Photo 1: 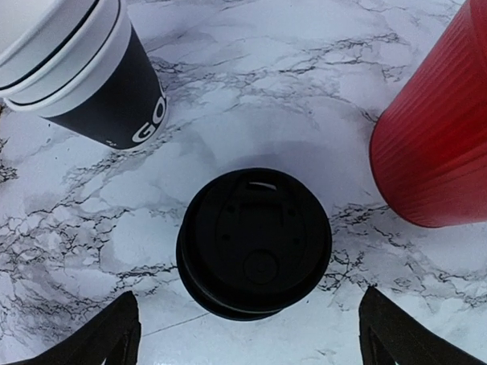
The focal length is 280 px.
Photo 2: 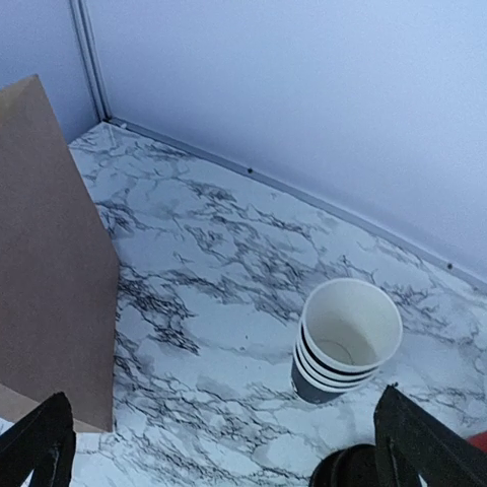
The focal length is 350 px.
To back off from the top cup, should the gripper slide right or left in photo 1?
right

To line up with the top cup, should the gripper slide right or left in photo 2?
right

